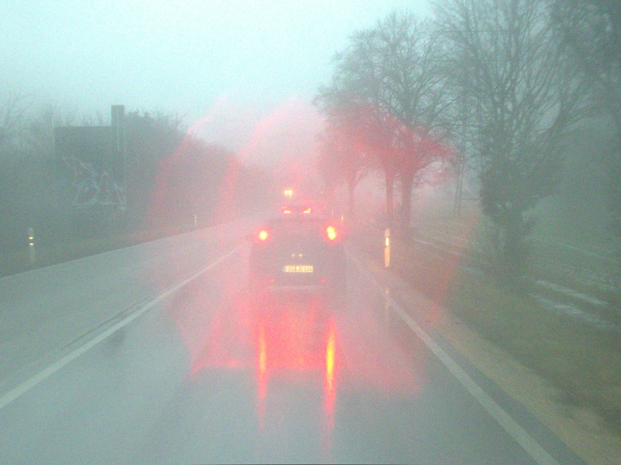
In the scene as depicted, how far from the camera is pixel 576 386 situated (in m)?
11.8

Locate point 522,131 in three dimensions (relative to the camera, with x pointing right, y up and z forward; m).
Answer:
(5.66, 2.69, 35.60)

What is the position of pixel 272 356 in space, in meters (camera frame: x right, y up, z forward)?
(-0.62, -1.98, 21.36)

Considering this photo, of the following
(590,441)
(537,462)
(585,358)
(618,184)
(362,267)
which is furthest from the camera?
(618,184)

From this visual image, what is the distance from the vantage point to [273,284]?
70.3ft

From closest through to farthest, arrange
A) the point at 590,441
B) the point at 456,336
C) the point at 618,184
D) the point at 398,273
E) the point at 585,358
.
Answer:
the point at 590,441 < the point at 585,358 < the point at 456,336 < the point at 618,184 < the point at 398,273

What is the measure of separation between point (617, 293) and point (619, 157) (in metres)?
2.37

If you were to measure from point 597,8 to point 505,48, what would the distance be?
16.0 metres

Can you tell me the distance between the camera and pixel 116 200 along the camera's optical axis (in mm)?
59468

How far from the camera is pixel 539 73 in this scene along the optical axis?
3302 cm

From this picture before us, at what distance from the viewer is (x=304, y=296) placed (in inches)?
839

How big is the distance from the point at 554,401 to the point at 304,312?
10.9 meters

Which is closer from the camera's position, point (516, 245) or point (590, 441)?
point (590, 441)

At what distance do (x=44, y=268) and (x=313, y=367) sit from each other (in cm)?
1449

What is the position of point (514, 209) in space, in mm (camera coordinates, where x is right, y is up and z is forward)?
(5428, 600, 35478)

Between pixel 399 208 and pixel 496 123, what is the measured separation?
432cm

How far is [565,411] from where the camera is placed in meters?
10.4

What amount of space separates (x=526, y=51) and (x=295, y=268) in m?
13.7

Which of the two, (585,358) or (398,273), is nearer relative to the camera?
(585,358)

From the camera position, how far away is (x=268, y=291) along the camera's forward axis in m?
21.3

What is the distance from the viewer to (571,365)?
41.9 feet

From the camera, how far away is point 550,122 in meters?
34.1

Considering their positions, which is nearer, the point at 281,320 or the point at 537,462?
the point at 537,462
